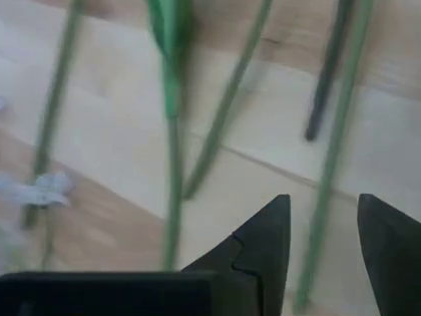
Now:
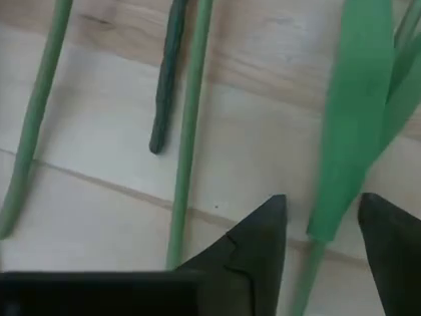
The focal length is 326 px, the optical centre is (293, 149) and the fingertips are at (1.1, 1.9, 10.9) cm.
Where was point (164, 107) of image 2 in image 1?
[320, 104]
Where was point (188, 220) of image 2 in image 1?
[329, 198]
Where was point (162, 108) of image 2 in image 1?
[317, 105]
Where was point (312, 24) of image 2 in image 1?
out of view
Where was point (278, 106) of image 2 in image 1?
[417, 105]
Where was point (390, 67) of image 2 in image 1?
out of view
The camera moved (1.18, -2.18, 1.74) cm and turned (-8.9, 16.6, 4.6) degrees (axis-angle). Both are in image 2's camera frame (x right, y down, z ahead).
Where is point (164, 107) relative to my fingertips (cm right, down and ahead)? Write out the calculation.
In image 1: (320, 104)
Lens distortion: small
Without the rotation = (320, 104) rotated by (8.9, -16.6, -4.6) degrees = (218, 51)
Parallax in y = 51 - 107 = -56 px
Pixels from centre = 51 - 149 = -98 px
Depth = (focal length × move down - pixels from centre × move ahead) / parallax = (326 × (-2.18) - (-98) × 1.74) / (-56) = (-710.68 - (-170.52)) / (-56) = -540.16 / (-56) = 9.6 cm
Right of the camera = (x - centre x) × depth / focal length = (164 - 293) × 9.6 / 326 = -3.8 cm
Down from the camera = (y - centre y) × depth / focal length = (107 - 149) × 9.6 / 326 = -1.2 cm
From the fingertips = (right, down, depth) - fingertips = (-3.8, -1.2, 9.6) - (1.1, 1.9, 10.9) = (-4.9, -3.1, -1.3) cm
Would closing now pinch that exact spot? no
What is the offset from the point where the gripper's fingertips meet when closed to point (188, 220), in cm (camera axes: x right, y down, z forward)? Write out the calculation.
In image 1: (329, 198)
Lens distortion: small
Without the rotation = (329, 198) rotated by (8.9, -16.6, -4.6) degrees = (236, 148)
Parallax in y = 148 - 220 = -72 px
Pixels from centre = 148 - 149 = -1 px
Depth = (focal length × move down - pixels from centre × move ahead) / parallax = (326 × (-2.18) - (-1) × 1.74) / (-72) = (-710.68 - (-1.74)) / (-72) = -708.94 / (-72) = 9.8 cm
Right of the camera = (x - centre x) × depth / focal length = (188 - 293) × 9.8 / 326 = -3.2 cm
Down from the camera = (y - centre y) × depth / focal length = (220 - 149) × 9.8 / 326 = 2.1 cm
From the fingertips = (right, down, depth) - fingertips = (-3.2, 2.1, 9.8) - (1.1, 1.9, 10.9) = (-4.3, 0.2, -1.1) cm
Would closing now pinch that exact spot? maybe
